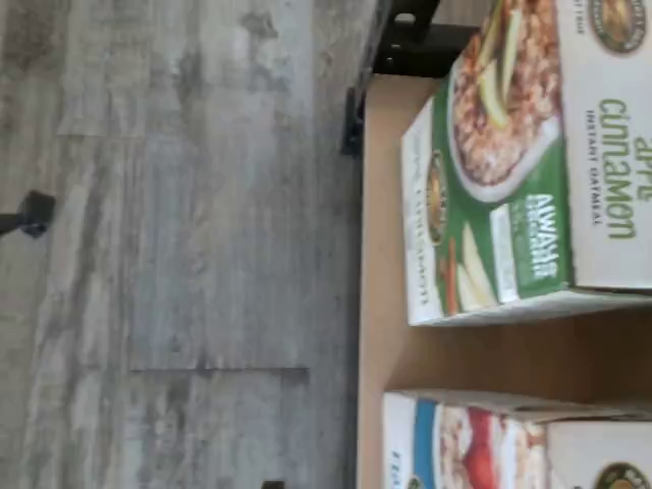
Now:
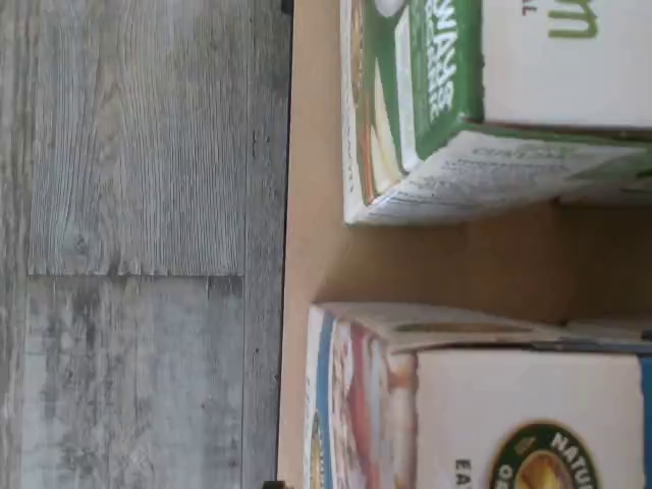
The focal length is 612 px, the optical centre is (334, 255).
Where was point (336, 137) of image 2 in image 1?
[399, 258]
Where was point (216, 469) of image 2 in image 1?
out of view
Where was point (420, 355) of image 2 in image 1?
[549, 425]
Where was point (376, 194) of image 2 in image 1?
[461, 311]
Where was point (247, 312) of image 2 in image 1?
[312, 400]
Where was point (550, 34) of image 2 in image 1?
[609, 236]
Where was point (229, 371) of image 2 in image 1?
[298, 452]
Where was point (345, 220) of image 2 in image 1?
[409, 322]
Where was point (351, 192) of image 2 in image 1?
[425, 304]
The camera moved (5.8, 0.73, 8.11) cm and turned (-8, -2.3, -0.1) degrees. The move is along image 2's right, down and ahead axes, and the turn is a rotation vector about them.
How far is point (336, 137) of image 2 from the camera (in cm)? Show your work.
In image 1: (399, 258)
Lens distortion: small
Corrected for the turn = (399, 258) rotated by (8, 2.3, 0.1) degrees = (425, 172)
Shift in x = 425 - 336 = 89 px
Pixels from centre = 425 - 334 = 91 px
Depth = (focal length * move right - pixels from centre * move ahead) / shift = (612 * 5.8 - 91 * 8.11) / 89 = (3549.6 - 738.01) / 89 = 2811.59 / 89 = 31.6 cm
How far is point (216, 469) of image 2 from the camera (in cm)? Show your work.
In image 1: out of view, so can't triangulate
Estimated depth ~ 38.4 cm
